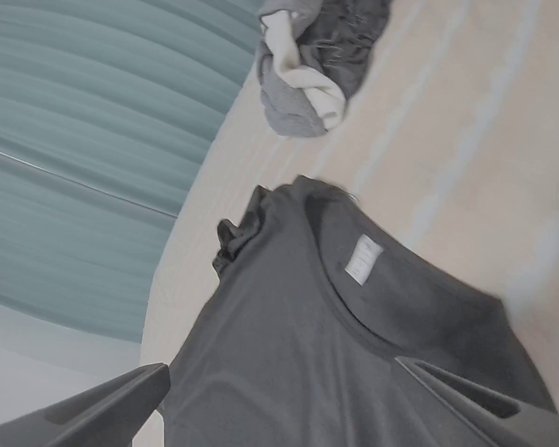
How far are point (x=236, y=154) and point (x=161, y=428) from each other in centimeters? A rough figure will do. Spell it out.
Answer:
Seventy-three centimetres
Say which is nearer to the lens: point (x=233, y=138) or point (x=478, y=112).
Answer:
Point (x=478, y=112)
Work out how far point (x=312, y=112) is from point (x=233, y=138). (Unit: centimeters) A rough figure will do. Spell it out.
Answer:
Fifty-three centimetres
